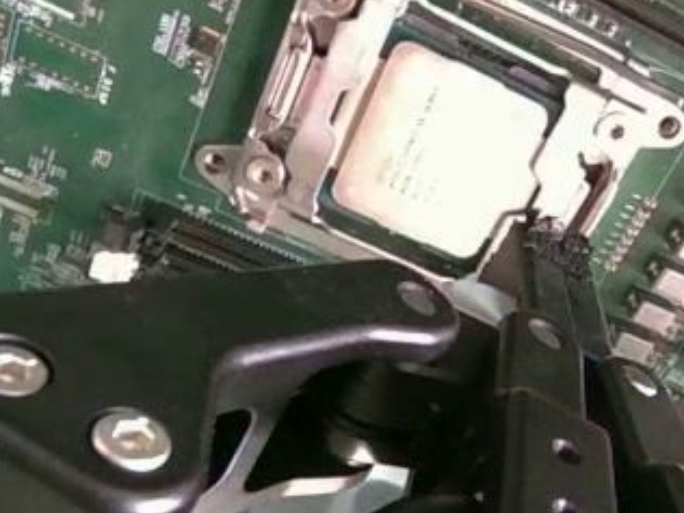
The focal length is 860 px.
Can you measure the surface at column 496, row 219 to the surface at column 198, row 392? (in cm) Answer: 14 cm.
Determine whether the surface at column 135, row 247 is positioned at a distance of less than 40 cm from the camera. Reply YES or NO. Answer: YES.
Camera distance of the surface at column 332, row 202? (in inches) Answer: 8 in.
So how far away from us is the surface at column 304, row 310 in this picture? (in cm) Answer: 10 cm.
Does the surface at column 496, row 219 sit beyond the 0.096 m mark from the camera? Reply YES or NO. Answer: YES.
